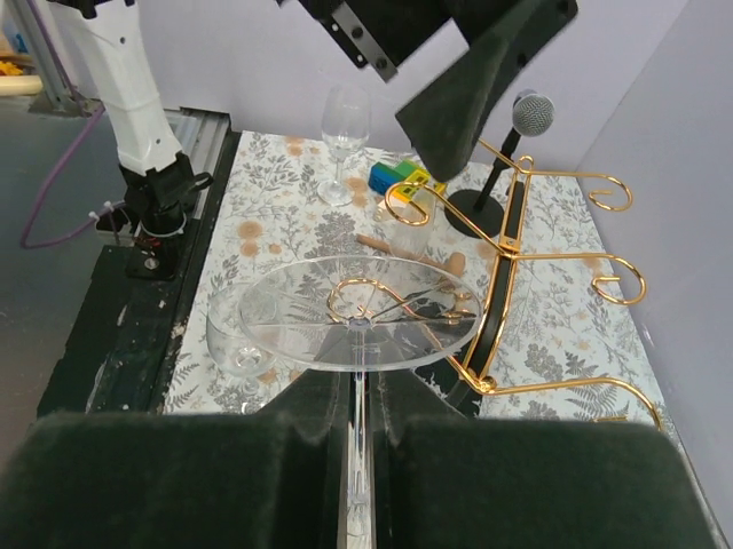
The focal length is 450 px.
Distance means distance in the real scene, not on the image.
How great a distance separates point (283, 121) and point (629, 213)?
2.220 feet

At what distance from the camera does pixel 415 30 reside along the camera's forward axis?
0.230m

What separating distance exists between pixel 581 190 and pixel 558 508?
1029mm

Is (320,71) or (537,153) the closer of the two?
(320,71)

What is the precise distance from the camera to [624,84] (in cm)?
82.3

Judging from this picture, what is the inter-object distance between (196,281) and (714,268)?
0.742 metres

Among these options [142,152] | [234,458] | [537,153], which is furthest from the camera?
[537,153]

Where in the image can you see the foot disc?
(359, 311)

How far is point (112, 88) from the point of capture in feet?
1.555

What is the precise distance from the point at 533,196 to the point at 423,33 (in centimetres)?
73.8

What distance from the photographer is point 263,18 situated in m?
0.743

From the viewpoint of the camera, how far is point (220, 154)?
0.829m

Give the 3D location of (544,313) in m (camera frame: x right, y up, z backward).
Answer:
(0.287, -0.056, -0.726)

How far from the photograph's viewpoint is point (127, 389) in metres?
0.551

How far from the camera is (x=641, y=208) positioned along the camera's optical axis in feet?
2.536

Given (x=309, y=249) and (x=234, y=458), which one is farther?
(x=309, y=249)

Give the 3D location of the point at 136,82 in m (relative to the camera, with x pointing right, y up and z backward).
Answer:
(-0.249, 0.213, -0.481)

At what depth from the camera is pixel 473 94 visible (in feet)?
0.645
